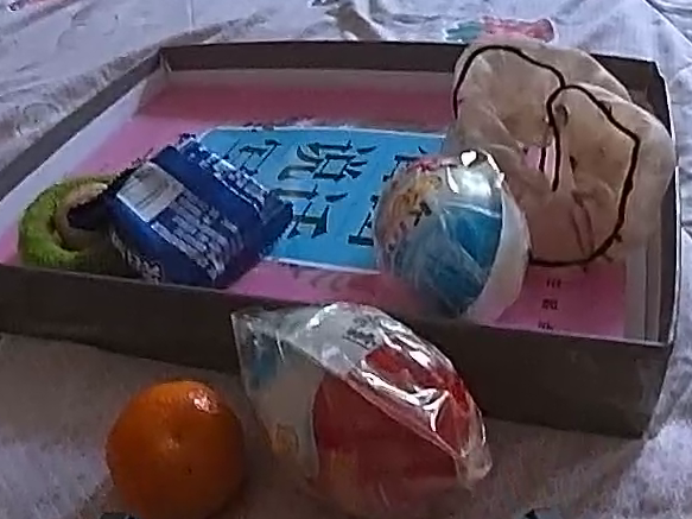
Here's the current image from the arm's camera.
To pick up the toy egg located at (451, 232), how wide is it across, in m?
Probably around 0.047 m.
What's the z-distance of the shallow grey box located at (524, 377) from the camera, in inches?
8.2 in from the camera.
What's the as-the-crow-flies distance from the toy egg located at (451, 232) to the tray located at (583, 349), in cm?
Estimated: 5.1 cm.
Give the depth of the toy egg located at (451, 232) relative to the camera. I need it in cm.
Maybe 20.8 cm.
